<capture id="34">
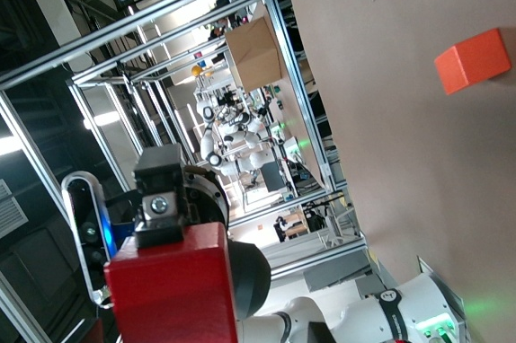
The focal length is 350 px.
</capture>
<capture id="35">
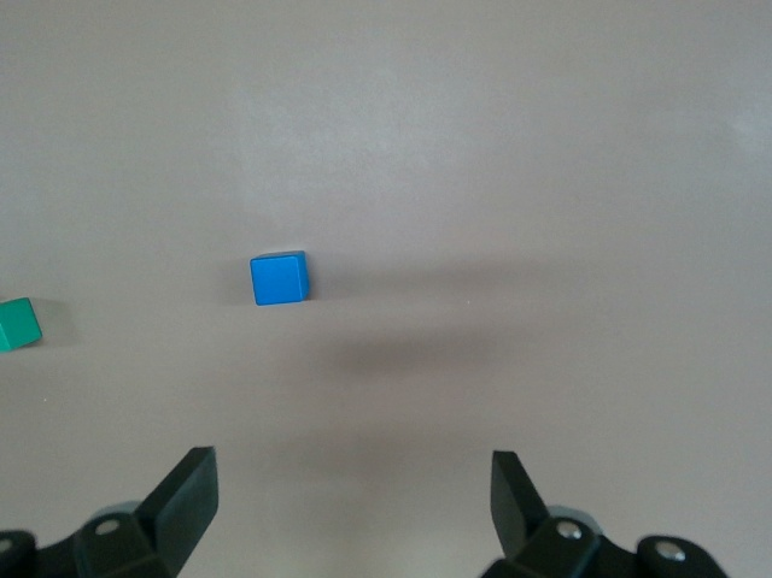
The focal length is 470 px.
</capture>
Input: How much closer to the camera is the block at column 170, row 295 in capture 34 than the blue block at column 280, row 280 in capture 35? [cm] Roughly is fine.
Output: 32 cm
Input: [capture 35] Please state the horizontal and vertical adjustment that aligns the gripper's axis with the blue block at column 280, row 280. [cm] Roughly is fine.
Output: left 10 cm and up 3 cm
